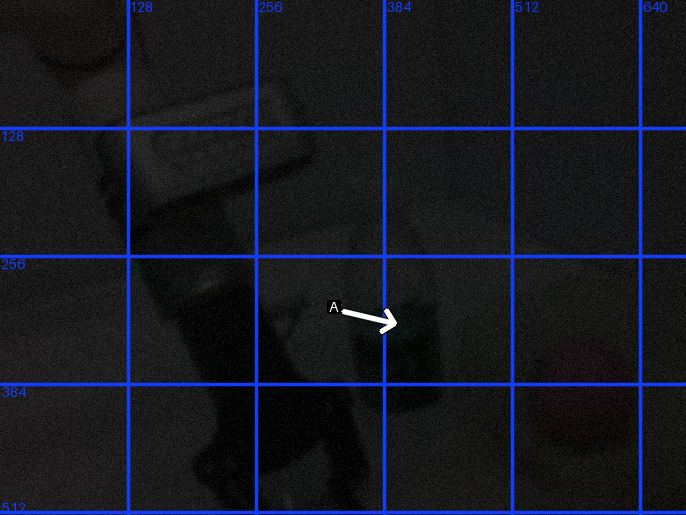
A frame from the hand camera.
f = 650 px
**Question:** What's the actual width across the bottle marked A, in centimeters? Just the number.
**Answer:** 5.9

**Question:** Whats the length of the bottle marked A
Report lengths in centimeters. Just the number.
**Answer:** 17.9

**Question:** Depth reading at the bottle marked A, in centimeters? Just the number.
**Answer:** 39.4

